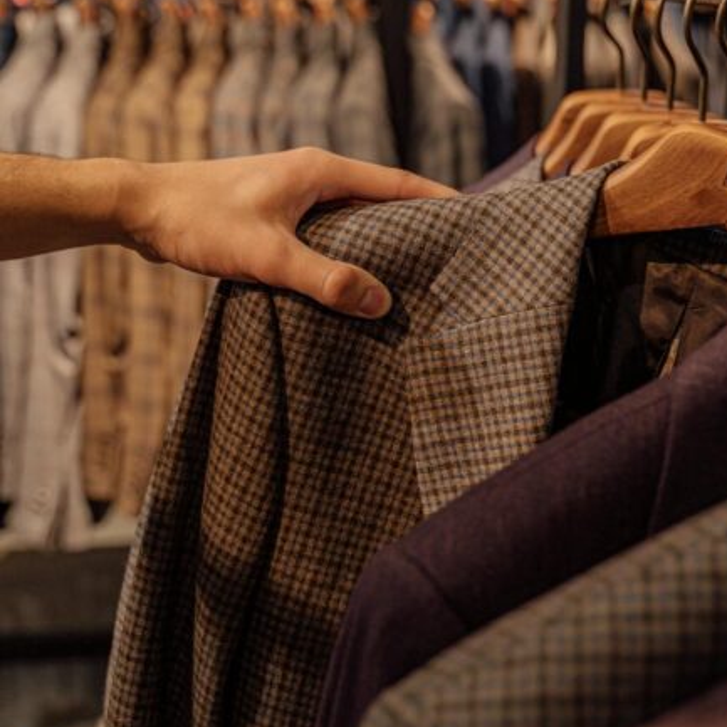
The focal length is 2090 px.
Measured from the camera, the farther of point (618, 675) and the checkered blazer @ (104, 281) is the checkered blazer @ (104, 281).
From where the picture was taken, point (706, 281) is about 194 cm away.
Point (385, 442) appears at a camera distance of 188 cm.
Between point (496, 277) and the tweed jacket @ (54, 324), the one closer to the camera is point (496, 277).
